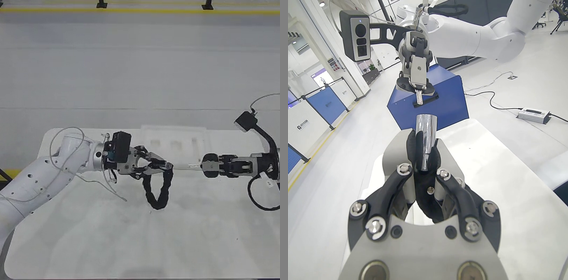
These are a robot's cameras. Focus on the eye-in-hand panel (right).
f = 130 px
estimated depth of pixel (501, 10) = 2.71 m
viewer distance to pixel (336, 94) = 4.67 m
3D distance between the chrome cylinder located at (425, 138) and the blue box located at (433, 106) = 0.61 m
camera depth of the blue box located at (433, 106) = 0.69 m
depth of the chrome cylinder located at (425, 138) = 0.11 m
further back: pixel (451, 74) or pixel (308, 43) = pixel (308, 43)
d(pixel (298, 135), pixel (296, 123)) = 0.30 m
